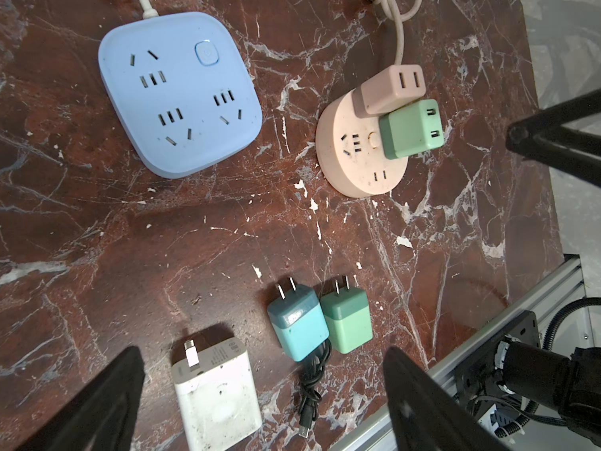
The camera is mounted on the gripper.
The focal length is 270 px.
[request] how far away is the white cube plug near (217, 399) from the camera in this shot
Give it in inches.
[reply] Around 7.4 in.
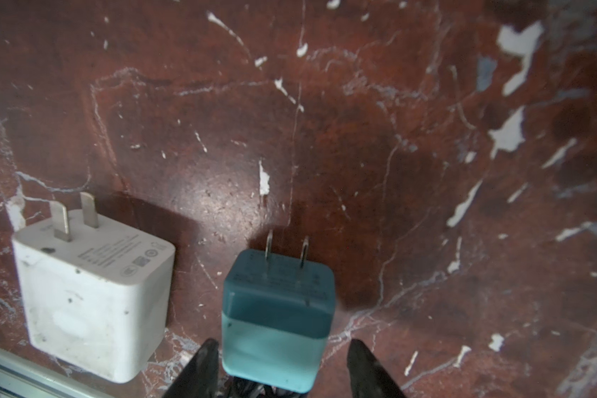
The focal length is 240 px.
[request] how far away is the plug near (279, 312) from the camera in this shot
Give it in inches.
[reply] Around 3.3 in.
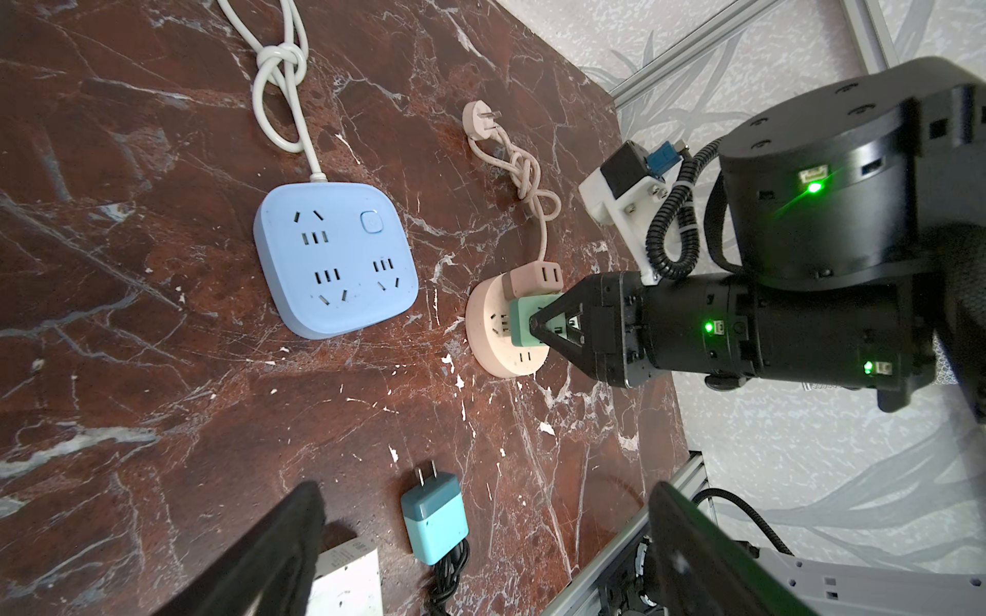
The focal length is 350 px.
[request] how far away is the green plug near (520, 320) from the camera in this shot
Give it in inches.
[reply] Around 12.1 in.
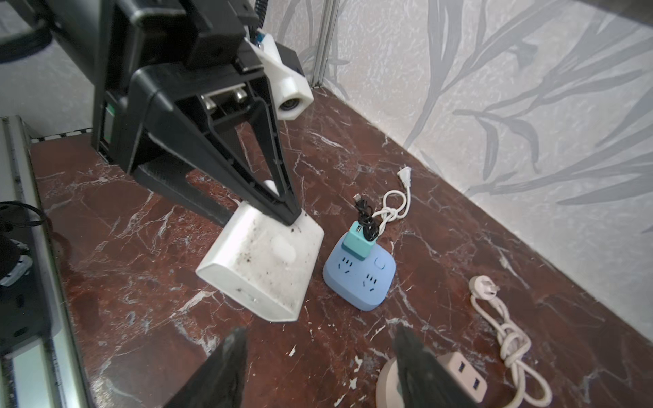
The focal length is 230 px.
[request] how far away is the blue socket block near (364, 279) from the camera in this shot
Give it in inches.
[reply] Around 13.4 in.
